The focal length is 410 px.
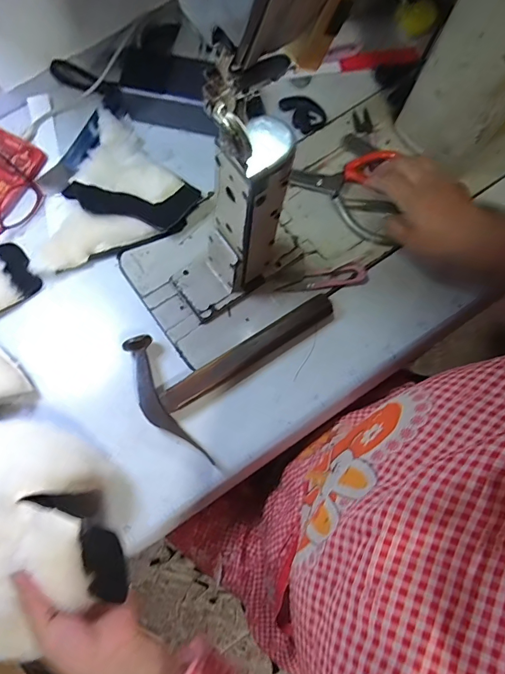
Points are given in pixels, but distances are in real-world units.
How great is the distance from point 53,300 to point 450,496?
43.6 centimetres

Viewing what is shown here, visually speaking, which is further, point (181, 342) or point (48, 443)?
point (181, 342)

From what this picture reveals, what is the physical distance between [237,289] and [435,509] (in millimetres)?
322

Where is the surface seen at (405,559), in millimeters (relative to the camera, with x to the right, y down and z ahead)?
(75, 110, 194)

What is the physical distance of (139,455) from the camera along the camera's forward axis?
0.42 metres

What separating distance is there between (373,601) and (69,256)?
1.446ft

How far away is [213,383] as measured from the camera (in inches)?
17.30

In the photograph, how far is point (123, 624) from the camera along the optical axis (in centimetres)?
27.9

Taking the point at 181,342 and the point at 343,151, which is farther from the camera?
the point at 343,151

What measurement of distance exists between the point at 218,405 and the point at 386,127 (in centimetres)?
39.9

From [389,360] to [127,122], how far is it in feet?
1.37

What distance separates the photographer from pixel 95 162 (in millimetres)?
481

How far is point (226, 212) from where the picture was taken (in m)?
0.38

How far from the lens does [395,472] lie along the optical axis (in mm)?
244

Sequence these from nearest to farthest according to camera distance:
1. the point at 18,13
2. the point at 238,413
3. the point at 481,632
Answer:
1. the point at 481,632
2. the point at 238,413
3. the point at 18,13

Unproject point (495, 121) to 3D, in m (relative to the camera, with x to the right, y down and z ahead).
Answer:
(0.238, -0.207, 0.466)

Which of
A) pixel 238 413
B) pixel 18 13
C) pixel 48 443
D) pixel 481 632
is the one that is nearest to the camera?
pixel 481 632

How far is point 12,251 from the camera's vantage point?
46.6 centimetres

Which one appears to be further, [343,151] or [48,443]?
[343,151]

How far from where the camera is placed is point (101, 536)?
27.6 cm

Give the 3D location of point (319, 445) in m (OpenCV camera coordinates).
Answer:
(0.074, 0.126, 0.460)

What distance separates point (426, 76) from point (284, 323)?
303 mm

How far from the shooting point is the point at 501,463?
18.3cm
